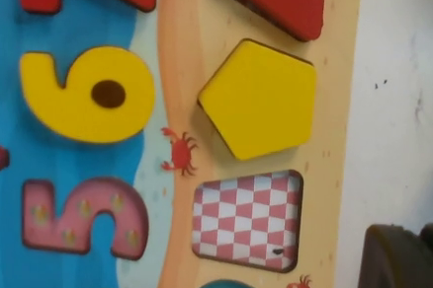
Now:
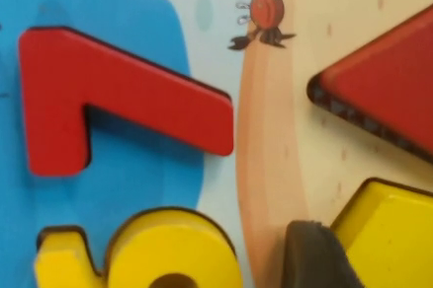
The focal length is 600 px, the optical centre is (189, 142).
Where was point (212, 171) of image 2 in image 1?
[141, 25]
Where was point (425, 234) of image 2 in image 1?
[274, 73]
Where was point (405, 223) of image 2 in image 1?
[262, 64]
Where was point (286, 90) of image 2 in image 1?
out of view
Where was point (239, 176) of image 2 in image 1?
[159, 29]
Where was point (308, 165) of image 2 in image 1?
[205, 26]
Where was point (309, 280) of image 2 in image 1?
on the gripper
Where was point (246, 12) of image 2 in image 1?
out of view
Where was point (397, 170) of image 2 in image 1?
[263, 35]
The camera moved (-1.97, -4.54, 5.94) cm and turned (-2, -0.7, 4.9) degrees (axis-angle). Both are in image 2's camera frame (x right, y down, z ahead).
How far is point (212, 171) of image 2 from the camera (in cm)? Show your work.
In image 1: (141, 25)
Lens distortion: small
With the camera's turn undone = (141, 25) rotated by (2, 0.7, -4.9) degrees = (137, 8)
Disparity in y = 8 − 171 = -163 px
Pixels from centre = 8 − 142 = -134 px
Depth = (focal length × move down − pixels from centre × move ahead) ÷ disparity = (600 × (-4.54) − (-134) × 5.94) ÷ (-163) = (-2724 − (-795.96)) ÷ (-163) = -1928.04 ÷ (-163) = 11.8 cm
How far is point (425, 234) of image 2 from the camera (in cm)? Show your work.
In image 1: (274, 73)
Lens distortion: small
With the camera's turn undone = (274, 73) rotated by (2, 0.7, -4.9) degrees = (275, 44)
Disparity in y = 44 − 234 = -190 px
Pixels from centre = 44 − 142 = -98 px
Depth = (focal length × move down − pixels from centre × move ahead) ÷ disparity = (600 × (-4.54) − (-98) × 5.94) ÷ (-190) = (-2724 − (-582.12)) ÷ (-190) = -2141.88 ÷ (-190) = 11.3 cm
